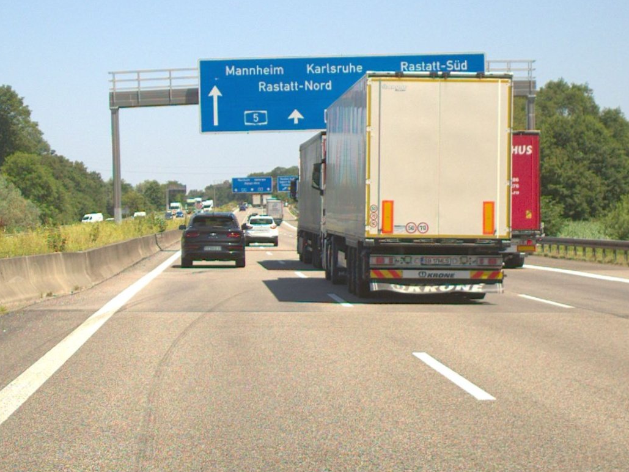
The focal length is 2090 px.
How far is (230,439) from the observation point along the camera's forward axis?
1455 centimetres

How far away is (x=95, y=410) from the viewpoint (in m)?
16.6

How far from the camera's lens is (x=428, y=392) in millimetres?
18451

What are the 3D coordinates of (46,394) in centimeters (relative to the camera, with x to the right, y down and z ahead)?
(-233, 136, 1810)

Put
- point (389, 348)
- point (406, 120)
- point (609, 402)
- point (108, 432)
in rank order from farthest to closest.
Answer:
point (406, 120)
point (389, 348)
point (609, 402)
point (108, 432)

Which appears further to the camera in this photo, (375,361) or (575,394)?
(375,361)

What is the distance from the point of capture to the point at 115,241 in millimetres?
55930

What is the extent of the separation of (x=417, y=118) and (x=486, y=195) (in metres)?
1.73

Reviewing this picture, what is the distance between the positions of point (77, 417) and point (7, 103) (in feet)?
80.1

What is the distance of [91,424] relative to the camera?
50.9 feet

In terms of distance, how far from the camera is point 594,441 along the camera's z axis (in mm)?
14577

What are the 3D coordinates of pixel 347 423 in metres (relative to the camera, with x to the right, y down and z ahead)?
(0.24, 1.40, 15.72)

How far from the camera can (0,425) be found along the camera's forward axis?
1536 cm

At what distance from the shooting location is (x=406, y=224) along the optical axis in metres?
35.1

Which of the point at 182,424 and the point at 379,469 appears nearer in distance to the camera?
the point at 379,469

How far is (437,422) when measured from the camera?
51.8ft

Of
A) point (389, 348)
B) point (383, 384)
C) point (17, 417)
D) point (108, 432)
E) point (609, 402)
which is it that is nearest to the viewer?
point (108, 432)

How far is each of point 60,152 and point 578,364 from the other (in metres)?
19.5

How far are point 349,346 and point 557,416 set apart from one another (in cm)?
877

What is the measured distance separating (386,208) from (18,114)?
8663mm

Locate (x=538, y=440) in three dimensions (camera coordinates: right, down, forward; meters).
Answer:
(1.56, 1.41, 14.62)

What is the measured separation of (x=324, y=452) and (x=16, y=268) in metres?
23.4

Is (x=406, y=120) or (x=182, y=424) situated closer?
(x=182, y=424)
